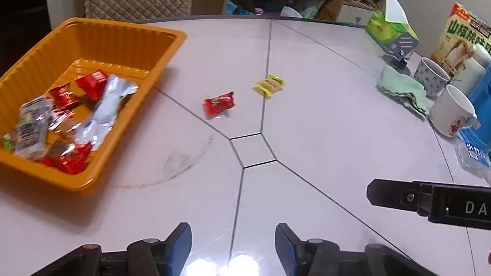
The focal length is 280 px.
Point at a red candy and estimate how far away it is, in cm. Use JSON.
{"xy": [222, 103], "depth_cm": 35.5}
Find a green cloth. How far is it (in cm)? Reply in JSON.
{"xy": [407, 90], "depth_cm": 47.4}
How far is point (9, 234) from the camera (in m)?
0.21
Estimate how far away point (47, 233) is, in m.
0.23
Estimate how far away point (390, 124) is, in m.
0.43
